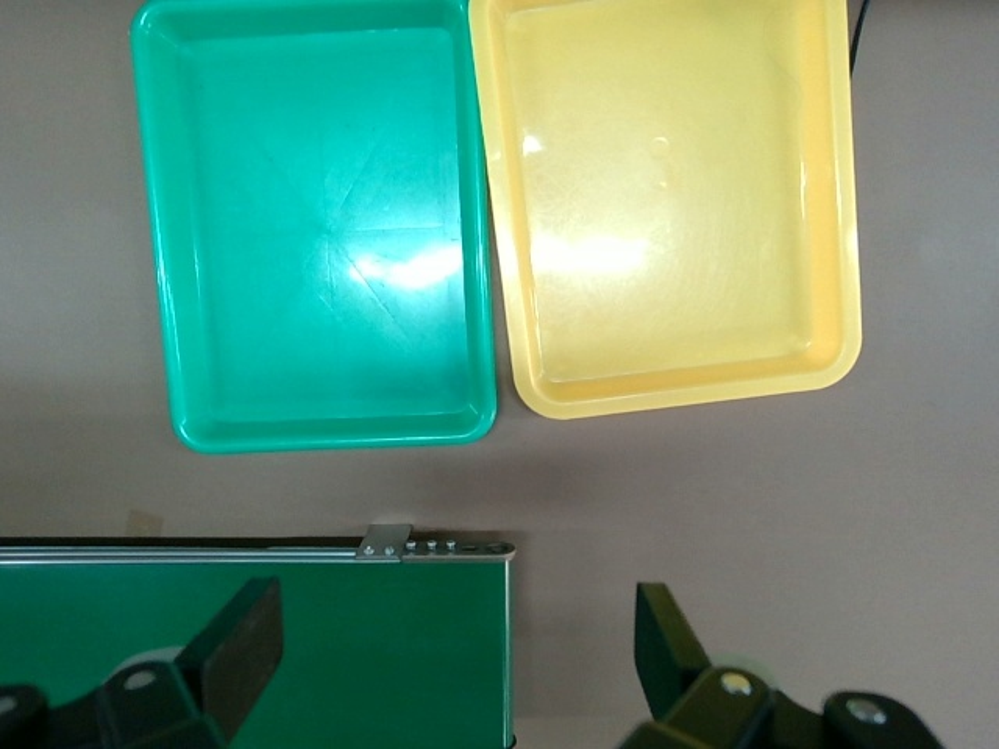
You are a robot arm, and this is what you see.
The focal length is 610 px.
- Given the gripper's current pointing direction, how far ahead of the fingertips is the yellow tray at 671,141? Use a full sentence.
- In the pointing direction, the distance still to close between the jaws and the yellow tray at 671,141 is 323 mm.
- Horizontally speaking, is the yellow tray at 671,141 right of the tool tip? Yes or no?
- yes
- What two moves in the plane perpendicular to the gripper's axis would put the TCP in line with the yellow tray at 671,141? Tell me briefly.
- It's 143 mm to the right and 205 mm up.
